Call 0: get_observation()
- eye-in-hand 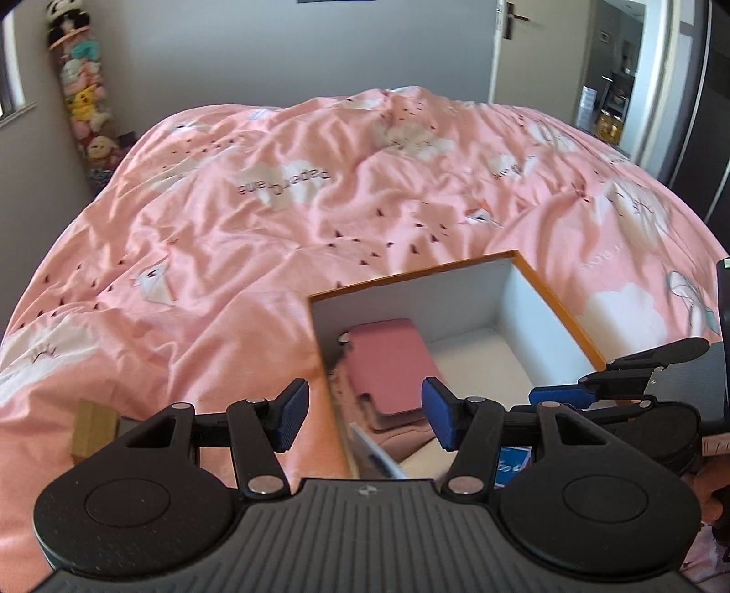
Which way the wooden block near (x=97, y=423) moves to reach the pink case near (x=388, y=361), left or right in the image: right.
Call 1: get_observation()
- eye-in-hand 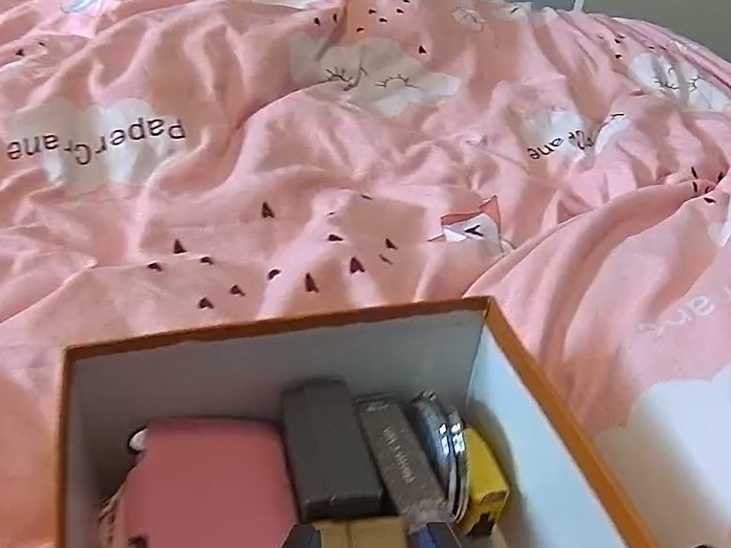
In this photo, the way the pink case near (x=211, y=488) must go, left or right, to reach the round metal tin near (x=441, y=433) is right.
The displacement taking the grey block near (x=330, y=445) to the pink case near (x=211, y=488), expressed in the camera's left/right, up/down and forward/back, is 5.4 centimeters left, 2.0 centimeters down and 0.6 centimeters back.
